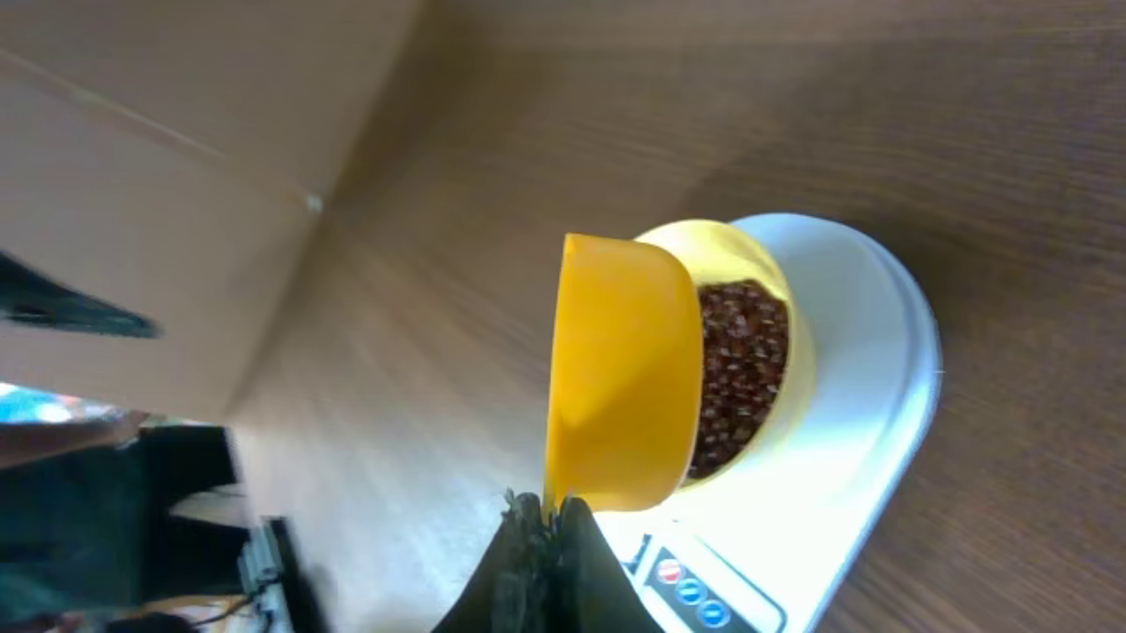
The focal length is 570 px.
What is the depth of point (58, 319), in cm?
24.5
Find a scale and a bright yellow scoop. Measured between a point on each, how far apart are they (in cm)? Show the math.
Scale: pixel (736, 554), depth ≈ 25.4 cm
Bright yellow scoop: pixel (627, 354), depth ≈ 11.0 cm
Gap in the image plane ≈ 12.0 cm
Depth gap = 25.4 − 11.0 = 14.4 cm
Straight-line distance = √(gap in the image plane² + depth gap²) = √(12.0² + 14.4²) = 18.7 cm
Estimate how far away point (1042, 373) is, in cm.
21.8
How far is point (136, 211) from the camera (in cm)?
77.8
